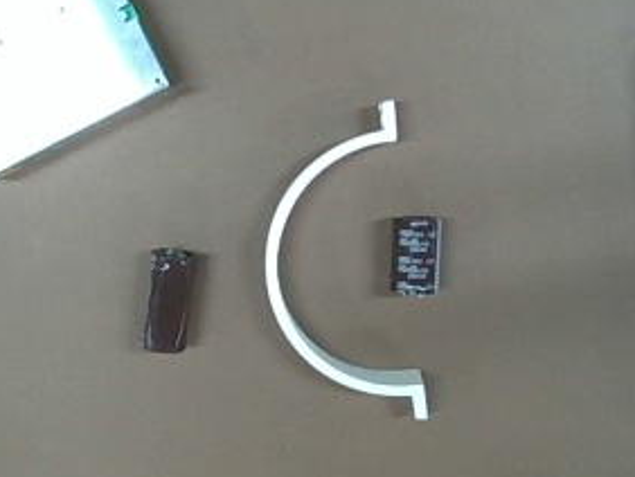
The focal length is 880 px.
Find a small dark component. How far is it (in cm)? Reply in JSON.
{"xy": [174, 266], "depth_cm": 53.6}
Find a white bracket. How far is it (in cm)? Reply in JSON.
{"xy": [379, 383], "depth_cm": 54.7}
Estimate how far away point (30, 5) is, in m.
0.508
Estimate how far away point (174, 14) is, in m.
0.547
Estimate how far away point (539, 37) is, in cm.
55.0
